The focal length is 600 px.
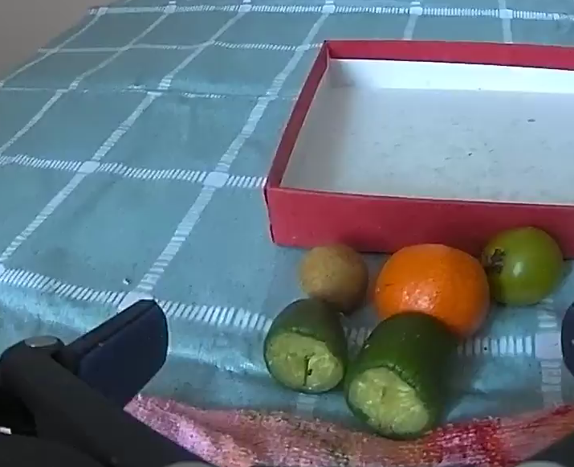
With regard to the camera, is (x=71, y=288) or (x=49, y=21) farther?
(x=49, y=21)

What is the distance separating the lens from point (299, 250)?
0.280 meters

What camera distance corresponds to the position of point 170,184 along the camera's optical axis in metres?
0.339

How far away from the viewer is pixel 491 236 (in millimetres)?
247

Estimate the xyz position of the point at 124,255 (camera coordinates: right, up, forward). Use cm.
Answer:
(-8.1, -1.2, 29.2)

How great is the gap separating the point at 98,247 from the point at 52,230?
35 millimetres

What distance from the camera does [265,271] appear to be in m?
0.273

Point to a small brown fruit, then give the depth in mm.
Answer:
(334, 276), 239 mm

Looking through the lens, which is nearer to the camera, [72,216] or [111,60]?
[72,216]

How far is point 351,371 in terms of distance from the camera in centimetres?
19.5

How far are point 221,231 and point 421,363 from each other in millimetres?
143

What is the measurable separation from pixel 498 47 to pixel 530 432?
11.36 inches

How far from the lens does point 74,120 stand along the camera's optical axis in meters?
0.416

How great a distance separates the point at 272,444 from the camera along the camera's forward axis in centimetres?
18.2

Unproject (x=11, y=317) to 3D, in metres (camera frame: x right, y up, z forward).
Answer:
(-0.131, -0.042, 0.261)

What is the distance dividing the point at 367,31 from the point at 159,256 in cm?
32.0

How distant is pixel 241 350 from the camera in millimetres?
236

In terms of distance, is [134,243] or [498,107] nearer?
[134,243]
